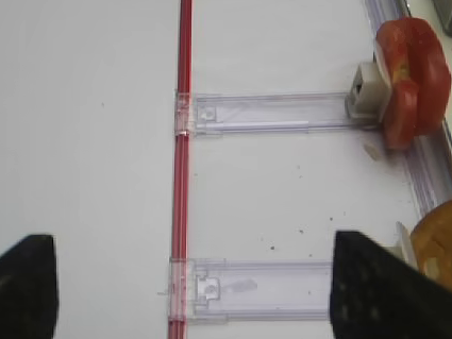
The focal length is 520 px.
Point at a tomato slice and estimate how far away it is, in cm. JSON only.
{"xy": [400, 117], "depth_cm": 33.9}
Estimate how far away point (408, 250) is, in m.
0.31
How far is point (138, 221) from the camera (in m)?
0.36
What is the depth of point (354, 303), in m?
0.10
